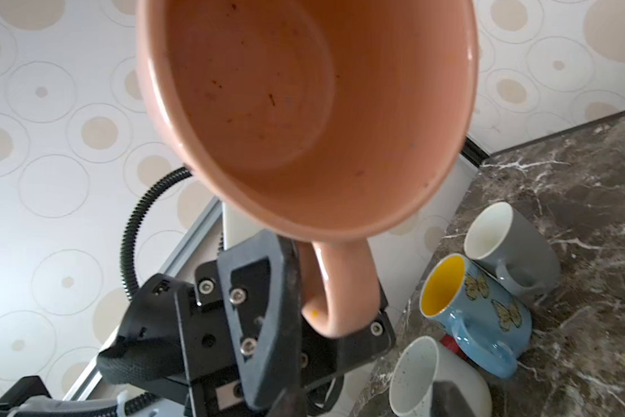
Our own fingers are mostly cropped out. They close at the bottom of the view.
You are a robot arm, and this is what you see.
Q: Tell me whether the blue butterfly mug at 466,300 is left or right of the end effector.
A: Right
Q: In image terms, is the light grey mug at 507,246 left of the end effector? Reply YES or NO.
A: NO
Q: Before approaching the handle at 342,296, how far must I move horizontally and vertically to be lined up?
A: 1 cm to the left, then 1 cm up
